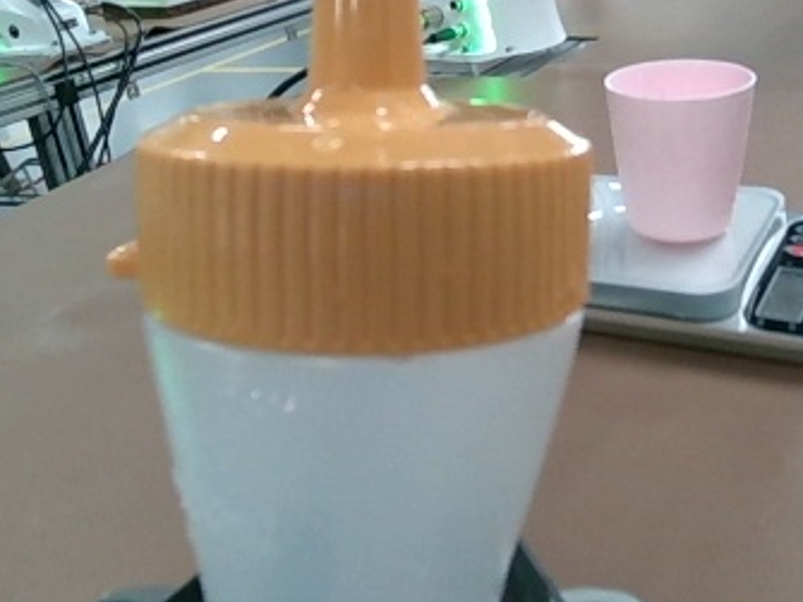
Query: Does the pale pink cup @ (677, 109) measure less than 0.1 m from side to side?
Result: Yes
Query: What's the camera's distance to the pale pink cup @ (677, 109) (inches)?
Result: 17.6 in
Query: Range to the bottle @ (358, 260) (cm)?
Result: 8.1 cm
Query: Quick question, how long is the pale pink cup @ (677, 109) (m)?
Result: 0.101 m
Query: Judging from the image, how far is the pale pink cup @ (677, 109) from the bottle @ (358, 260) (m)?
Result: 0.388 m
